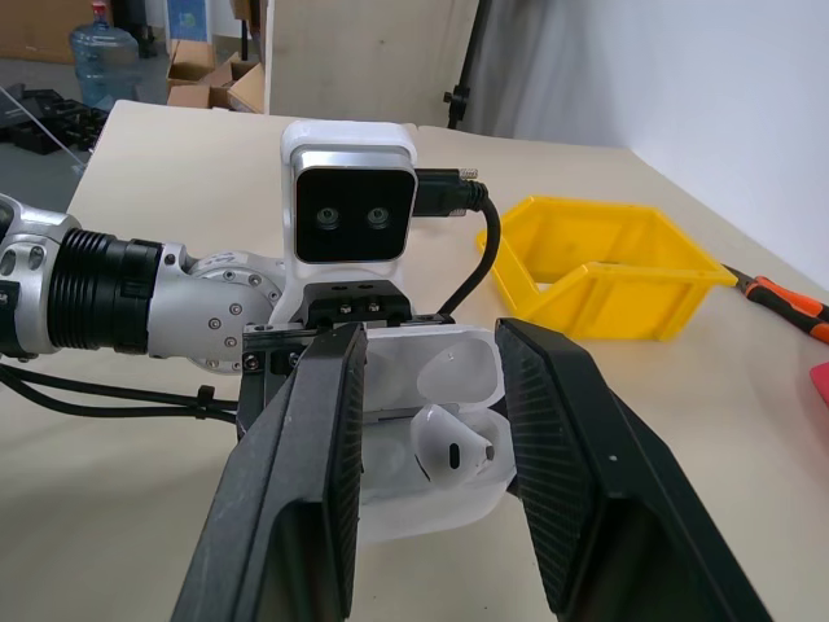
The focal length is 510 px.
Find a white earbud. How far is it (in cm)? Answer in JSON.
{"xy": [450, 452], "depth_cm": 12.2}
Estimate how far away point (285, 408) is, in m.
0.068
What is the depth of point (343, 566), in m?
0.062
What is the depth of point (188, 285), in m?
0.223
